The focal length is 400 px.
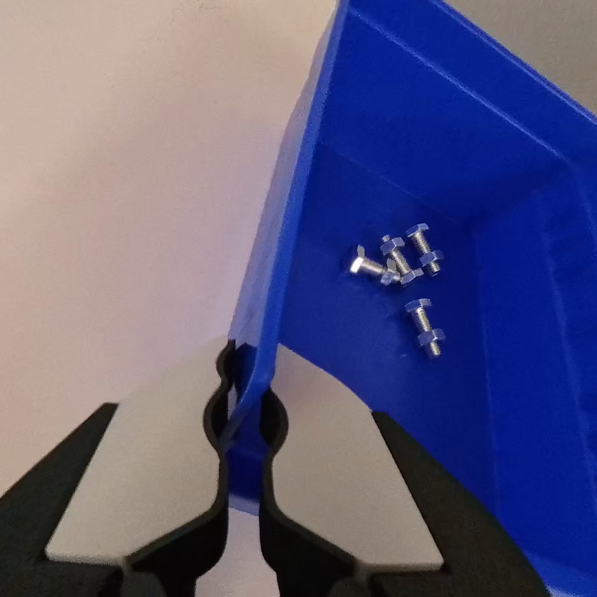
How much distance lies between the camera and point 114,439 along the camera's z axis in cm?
7.4

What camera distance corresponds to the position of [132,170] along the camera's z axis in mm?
233

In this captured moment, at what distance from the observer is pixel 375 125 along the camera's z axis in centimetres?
31.5

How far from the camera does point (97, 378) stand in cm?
16.2

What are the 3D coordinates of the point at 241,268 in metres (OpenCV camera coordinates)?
(-0.035, -0.015, 0.235)

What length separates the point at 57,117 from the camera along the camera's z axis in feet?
0.742

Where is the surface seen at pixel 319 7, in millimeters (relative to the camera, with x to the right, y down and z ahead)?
(13, -277, 459)

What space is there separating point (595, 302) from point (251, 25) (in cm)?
33.2

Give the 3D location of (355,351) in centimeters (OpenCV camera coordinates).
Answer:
(3.1, 3.3, 23.8)

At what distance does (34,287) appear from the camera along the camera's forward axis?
0.555ft

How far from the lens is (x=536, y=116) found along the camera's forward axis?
12.07 inches

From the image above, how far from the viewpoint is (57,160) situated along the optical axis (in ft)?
0.693

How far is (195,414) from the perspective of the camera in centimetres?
8.4

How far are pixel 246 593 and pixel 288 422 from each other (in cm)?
11.3
